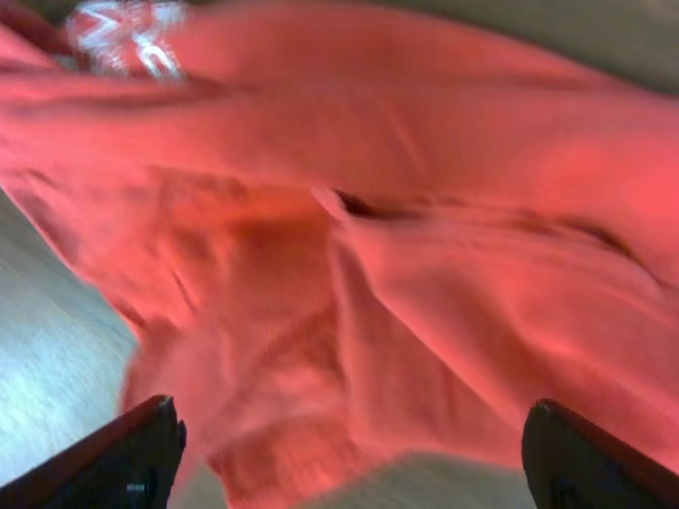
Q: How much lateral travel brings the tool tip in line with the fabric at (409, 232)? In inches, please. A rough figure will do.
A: right: 1
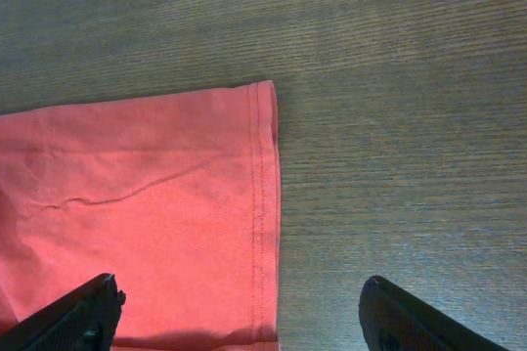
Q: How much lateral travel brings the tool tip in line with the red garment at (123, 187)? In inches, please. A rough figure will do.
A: left: 3
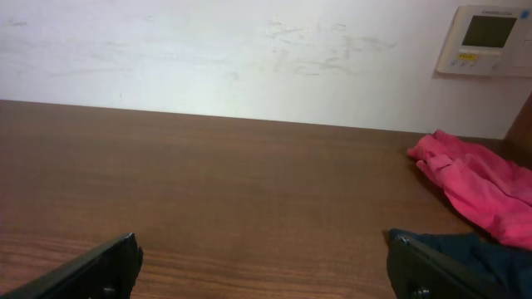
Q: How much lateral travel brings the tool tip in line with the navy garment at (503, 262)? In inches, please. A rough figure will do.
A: right: 10
